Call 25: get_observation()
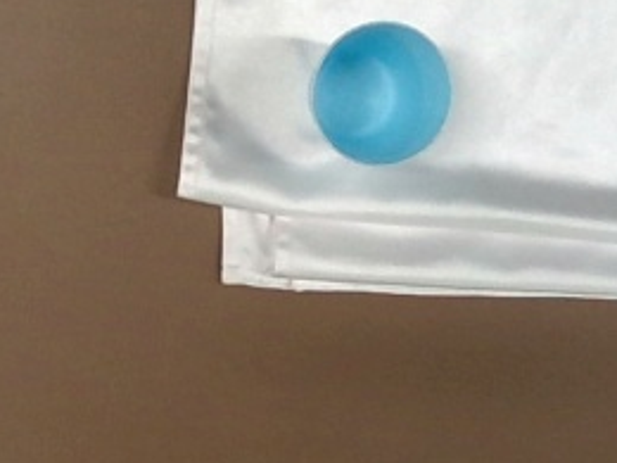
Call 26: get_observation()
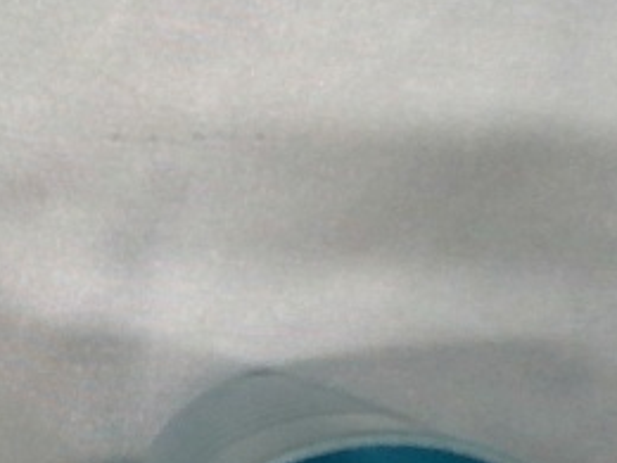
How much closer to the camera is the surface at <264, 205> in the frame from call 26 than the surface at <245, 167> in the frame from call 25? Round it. 14 inches.
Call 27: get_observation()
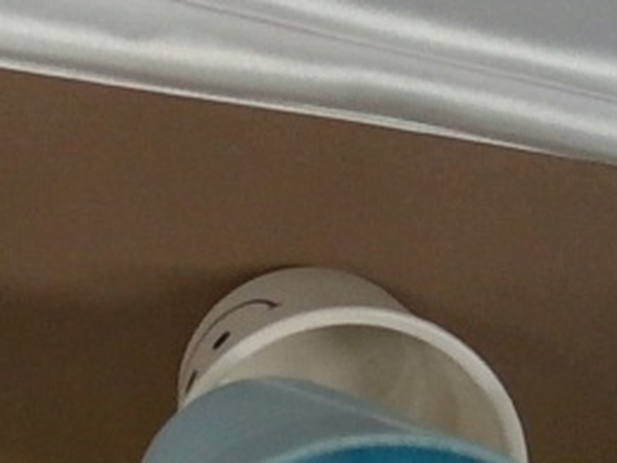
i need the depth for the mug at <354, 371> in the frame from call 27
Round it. 12 inches.
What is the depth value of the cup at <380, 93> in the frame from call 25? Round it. 20 inches.
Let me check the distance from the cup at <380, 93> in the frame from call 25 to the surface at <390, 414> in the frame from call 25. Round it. 9 inches.
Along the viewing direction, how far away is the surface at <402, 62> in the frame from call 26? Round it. 8 inches.
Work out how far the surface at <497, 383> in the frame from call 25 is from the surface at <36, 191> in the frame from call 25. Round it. 13 inches.
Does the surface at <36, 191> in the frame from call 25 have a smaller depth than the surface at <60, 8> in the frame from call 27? No.
